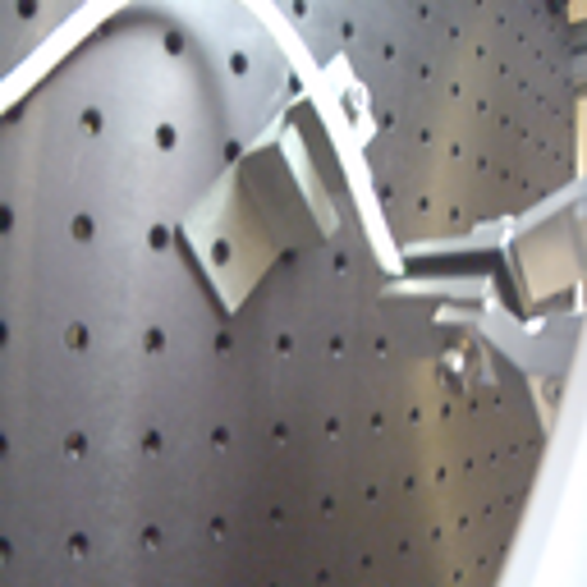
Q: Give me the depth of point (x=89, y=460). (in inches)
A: 5.4
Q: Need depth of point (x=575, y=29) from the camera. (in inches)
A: 13.3
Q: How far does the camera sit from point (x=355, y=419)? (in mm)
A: 199
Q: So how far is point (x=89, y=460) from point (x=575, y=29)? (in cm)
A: 41.5
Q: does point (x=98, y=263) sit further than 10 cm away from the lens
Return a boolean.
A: True
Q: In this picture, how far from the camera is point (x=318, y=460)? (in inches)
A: 7.4
